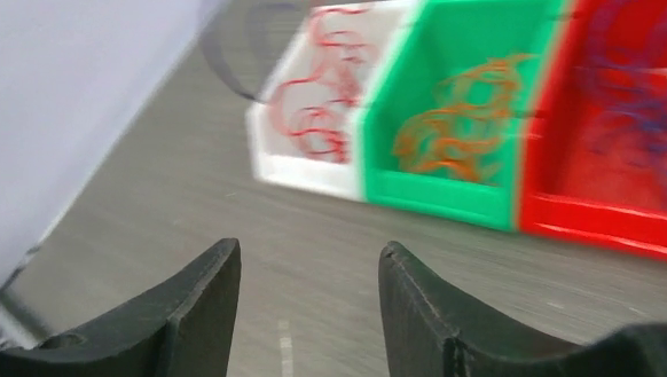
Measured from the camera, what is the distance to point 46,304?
56.7cm

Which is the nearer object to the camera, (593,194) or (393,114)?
(593,194)

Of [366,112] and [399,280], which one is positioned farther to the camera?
[366,112]

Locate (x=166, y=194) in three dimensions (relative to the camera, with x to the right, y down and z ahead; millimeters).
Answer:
(-197, 7, 578)

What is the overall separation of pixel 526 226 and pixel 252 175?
29.5 cm

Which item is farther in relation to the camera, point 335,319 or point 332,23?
point 332,23

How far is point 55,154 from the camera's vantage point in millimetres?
723

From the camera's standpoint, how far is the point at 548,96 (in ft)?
1.040

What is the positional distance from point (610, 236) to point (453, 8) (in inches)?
8.82

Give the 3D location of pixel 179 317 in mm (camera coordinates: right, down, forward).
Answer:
(-27, 23, 85)

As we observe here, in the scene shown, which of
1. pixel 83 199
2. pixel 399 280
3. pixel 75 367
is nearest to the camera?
pixel 75 367

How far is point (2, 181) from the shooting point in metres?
0.673

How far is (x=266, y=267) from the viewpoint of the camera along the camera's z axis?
1.468 feet

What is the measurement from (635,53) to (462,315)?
1.205ft

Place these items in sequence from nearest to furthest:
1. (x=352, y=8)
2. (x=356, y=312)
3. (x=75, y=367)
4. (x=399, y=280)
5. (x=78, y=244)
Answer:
(x=75, y=367)
(x=399, y=280)
(x=356, y=312)
(x=352, y=8)
(x=78, y=244)

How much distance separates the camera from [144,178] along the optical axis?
2.026ft

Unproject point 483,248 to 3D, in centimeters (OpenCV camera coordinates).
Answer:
(10.9, 4.4, 36.6)

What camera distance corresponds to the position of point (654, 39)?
0.359 meters

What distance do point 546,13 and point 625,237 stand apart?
0.182 metres

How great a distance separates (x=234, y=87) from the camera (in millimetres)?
641

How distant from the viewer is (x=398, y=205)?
0.384m

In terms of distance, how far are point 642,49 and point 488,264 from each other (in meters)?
0.194

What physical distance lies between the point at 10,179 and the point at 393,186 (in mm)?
585
